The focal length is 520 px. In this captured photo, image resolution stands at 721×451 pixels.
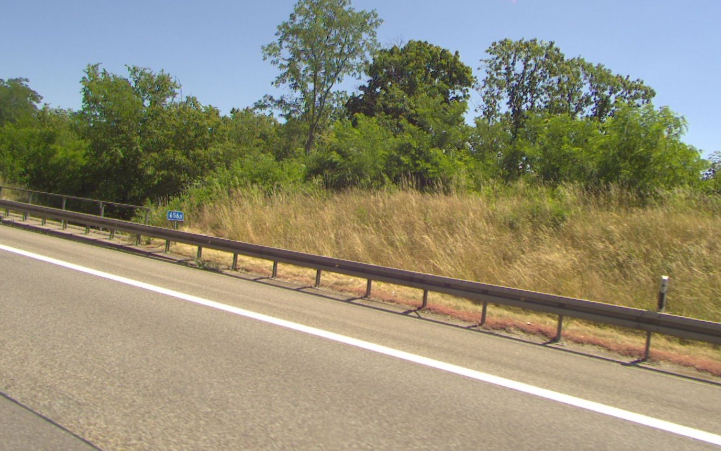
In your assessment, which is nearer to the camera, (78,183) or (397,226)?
(397,226)

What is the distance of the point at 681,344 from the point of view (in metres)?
8.99

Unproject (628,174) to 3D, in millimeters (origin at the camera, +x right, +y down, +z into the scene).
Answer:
(7467, -1358, 14190)

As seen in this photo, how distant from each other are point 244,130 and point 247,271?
20.5 m

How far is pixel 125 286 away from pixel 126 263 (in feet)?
11.8

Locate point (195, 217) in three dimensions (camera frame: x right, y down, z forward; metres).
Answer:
(-5.86, -0.27, 18.56)

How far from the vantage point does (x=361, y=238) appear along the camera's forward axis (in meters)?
14.0

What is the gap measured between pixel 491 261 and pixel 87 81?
3643 cm

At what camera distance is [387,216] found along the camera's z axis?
15275 millimetres

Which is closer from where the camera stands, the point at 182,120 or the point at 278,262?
the point at 278,262

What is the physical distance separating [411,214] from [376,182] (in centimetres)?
336

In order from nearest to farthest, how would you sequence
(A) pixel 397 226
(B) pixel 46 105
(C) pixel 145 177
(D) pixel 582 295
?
(D) pixel 582 295 < (A) pixel 397 226 < (C) pixel 145 177 < (B) pixel 46 105

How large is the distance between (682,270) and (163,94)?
3509cm

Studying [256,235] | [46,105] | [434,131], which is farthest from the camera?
[46,105]

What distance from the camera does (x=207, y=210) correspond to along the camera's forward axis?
746 inches

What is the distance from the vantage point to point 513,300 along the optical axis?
900 cm

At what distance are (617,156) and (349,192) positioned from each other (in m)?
8.62

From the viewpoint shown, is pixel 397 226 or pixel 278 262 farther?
pixel 397 226

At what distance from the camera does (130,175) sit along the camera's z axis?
35706 millimetres

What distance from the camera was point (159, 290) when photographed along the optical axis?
9506 millimetres

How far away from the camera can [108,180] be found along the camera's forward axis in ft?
117

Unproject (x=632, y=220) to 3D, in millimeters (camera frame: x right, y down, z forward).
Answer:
(6711, -124, 12540)

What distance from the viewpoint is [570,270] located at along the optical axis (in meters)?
10.8
